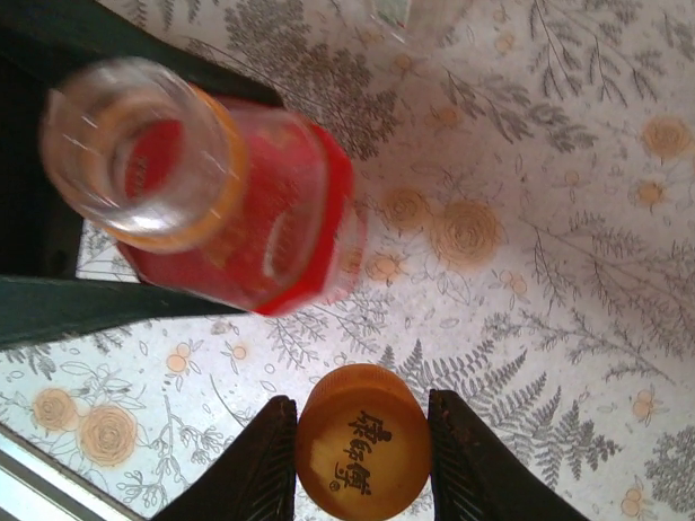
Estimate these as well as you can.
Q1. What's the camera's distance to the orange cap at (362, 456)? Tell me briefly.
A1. Estimated at 87 mm.

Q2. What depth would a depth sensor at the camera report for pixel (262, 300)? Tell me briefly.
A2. Somewhere near 109 mm.

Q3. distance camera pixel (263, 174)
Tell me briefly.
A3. I'd estimate 92 mm.

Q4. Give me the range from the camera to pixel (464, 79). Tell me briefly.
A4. Depth: 288 mm.

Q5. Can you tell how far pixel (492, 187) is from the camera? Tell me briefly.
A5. It's roughly 282 mm from the lens.

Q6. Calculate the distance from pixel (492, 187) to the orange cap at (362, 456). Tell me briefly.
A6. That's roughly 231 mm.

